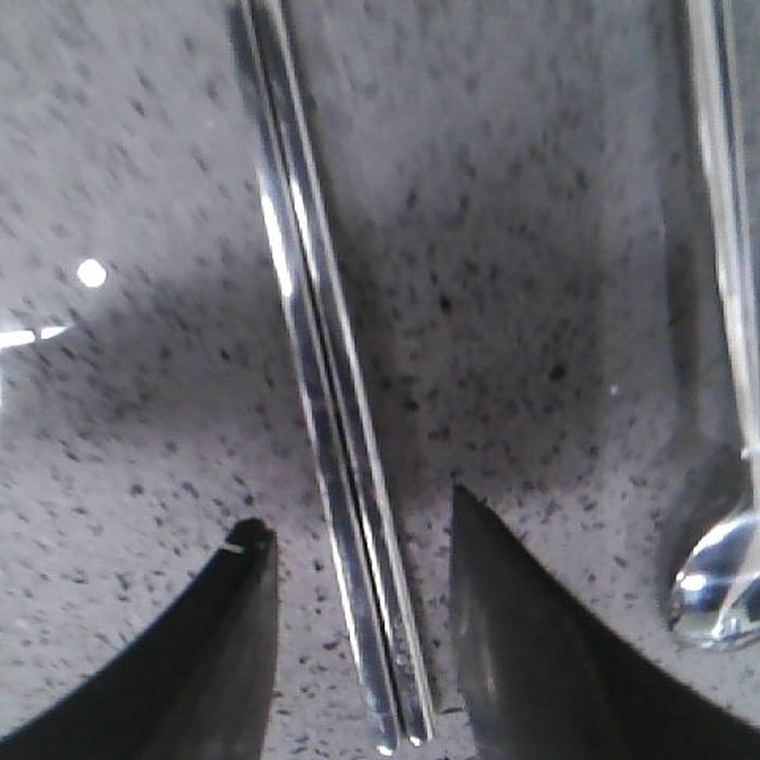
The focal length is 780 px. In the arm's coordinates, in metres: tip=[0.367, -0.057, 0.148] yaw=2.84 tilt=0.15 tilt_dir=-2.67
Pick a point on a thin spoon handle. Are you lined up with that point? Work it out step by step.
Thin spoon handle: pixel (713, 35)
Where the gripper would land: (351, 480)
Gap right in the picture ~ 0.067 m
Gap up in the picture ~ 0.080 m
Picture right, in the arm's axes = (cos(yaw), sin(yaw)) = (cos(2.84), sin(2.84)) = (-0.955, 0.297)
Picture up, in the arm's axes = (-sin(yaw), cos(yaw)) = (-0.297, -0.955)
Move = gap right * picture right + gap up * picture up = 0.067 * (-0.955, 0.297) + 0.080 * (-0.297, -0.955) = (-0.088, -0.057) m
New position = tip + move = (0.367, -0.057) + (-0.088, -0.057) = (0.279, -0.114) m
Length of the move = sqrt((-0.088)**2 + (-0.057)**2) = 0.105 m
Lined up (within 0.02 m)? 0.105 >= 0.02, so no
